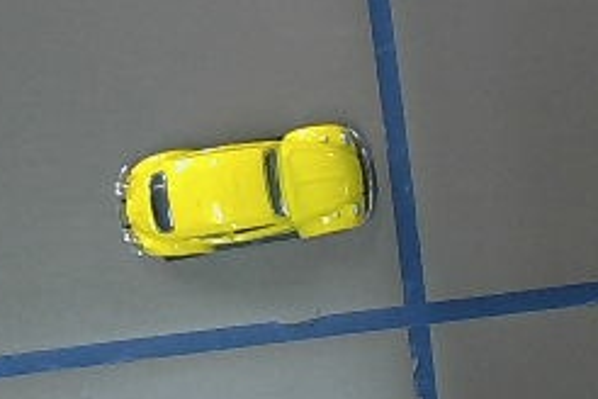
- longest side of the yellow beetle car at pixel column 300, row 183: 11.2 centimetres
- width (the yellow beetle car at pixel column 300, row 183): 4.2 centimetres
